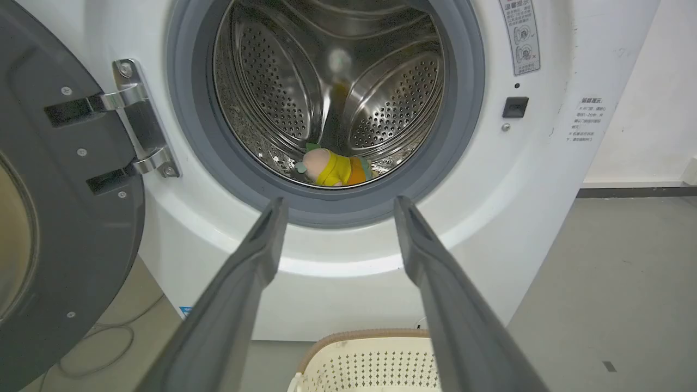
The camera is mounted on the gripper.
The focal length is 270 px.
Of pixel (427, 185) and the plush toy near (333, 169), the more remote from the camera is the plush toy near (333, 169).
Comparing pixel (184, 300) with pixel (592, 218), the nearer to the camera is pixel (184, 300).
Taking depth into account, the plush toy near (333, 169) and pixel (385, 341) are 312 mm apart.
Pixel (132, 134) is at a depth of 309 mm.
